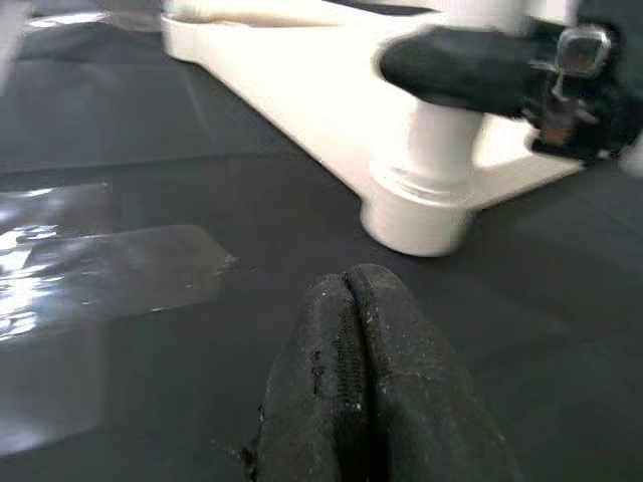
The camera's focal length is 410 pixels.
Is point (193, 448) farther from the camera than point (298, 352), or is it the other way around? point (193, 448)
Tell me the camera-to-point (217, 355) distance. 158 mm
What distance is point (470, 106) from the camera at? 159 mm
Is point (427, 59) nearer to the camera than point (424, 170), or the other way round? point (427, 59)
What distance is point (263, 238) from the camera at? 216 mm
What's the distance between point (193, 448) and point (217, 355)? 36 mm
